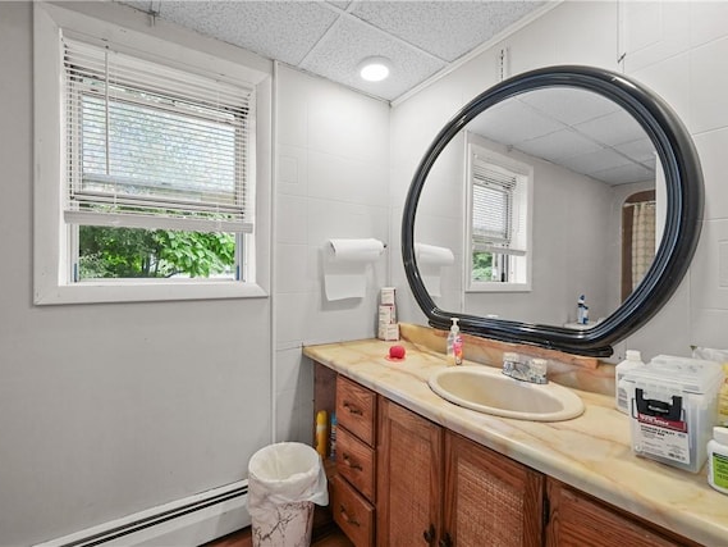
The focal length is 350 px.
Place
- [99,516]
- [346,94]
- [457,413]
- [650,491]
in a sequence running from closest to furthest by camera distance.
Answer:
[650,491], [457,413], [99,516], [346,94]

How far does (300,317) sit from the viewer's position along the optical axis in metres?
1.78

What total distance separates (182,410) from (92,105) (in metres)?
1.28

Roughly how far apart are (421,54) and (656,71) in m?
0.91

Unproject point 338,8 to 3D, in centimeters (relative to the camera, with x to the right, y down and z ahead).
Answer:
(-10, -102, 135)

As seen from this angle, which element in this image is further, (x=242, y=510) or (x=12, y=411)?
(x=242, y=510)

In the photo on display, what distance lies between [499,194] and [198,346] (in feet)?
4.78

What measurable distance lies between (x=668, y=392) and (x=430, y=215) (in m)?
1.24

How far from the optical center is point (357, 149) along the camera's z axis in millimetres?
1969

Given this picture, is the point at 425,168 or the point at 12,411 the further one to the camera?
the point at 425,168

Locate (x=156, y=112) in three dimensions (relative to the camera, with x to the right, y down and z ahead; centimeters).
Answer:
(-89, -69, 146)

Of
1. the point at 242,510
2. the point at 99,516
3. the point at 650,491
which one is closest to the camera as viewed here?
the point at 650,491

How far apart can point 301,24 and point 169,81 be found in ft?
2.01

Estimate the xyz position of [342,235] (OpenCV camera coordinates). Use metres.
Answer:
(-0.12, -0.21, 1.91)

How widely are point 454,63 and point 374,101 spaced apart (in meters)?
0.51

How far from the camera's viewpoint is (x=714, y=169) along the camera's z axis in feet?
3.21

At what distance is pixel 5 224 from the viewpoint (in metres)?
1.15

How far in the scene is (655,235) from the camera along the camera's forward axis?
1072 millimetres

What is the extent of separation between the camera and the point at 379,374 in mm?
1349

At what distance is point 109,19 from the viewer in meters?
1.31

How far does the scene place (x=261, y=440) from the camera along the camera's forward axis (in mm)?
1676

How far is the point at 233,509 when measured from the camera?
1560mm

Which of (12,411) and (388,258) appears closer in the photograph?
(12,411)
